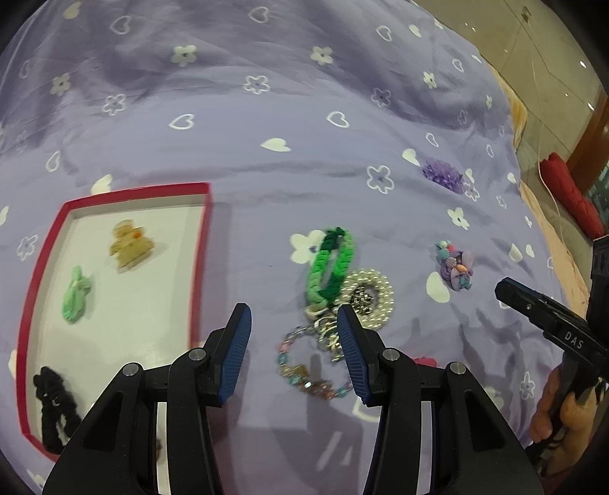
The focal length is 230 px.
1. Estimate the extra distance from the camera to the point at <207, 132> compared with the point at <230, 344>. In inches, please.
About 7.5 inches
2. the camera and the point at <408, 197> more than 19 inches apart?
No
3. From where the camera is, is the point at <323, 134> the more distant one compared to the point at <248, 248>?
Yes
